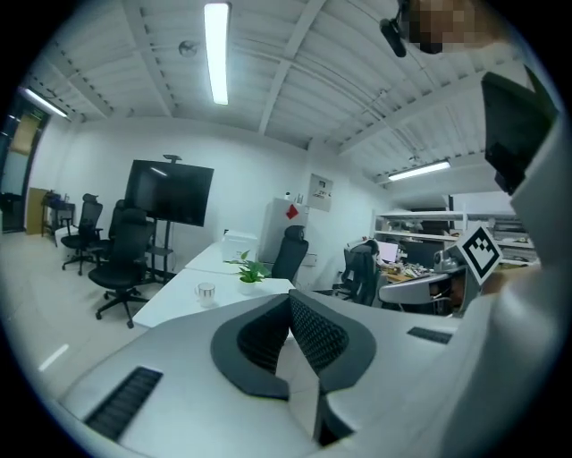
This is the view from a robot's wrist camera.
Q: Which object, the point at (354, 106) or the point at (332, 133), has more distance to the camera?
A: The point at (332, 133).
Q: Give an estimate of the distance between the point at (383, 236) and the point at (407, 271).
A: 169 cm.
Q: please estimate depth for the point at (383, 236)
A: 302 cm.
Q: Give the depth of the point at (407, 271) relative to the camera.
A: 153 cm.
